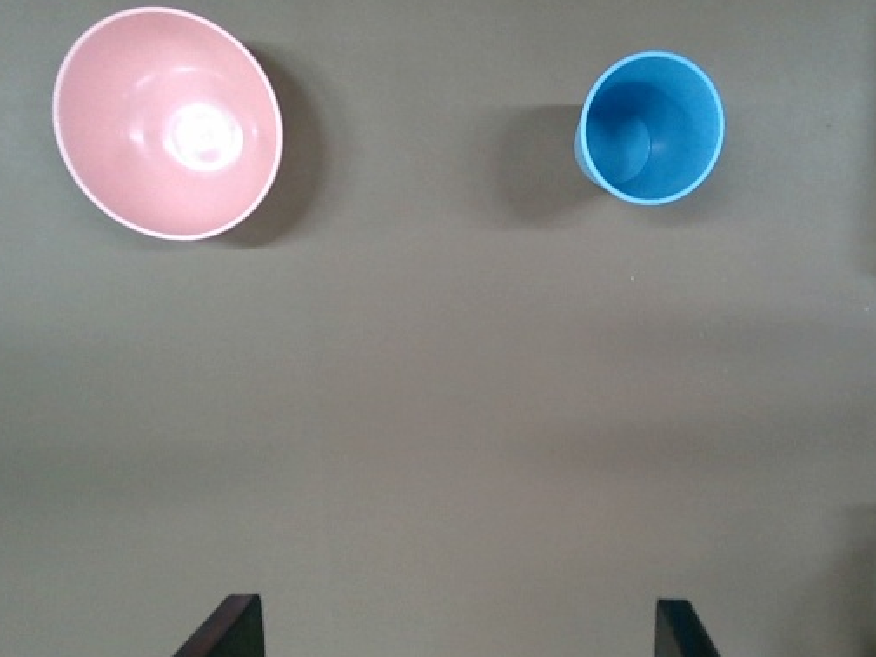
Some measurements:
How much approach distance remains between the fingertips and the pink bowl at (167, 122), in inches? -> 12.4 in.
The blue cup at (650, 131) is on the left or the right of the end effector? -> Right.
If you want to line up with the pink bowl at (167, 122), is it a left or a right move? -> Left.
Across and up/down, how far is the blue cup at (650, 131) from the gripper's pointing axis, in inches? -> 4.5 in right, 7.5 in up.
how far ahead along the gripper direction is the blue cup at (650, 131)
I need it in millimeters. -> 335 mm.
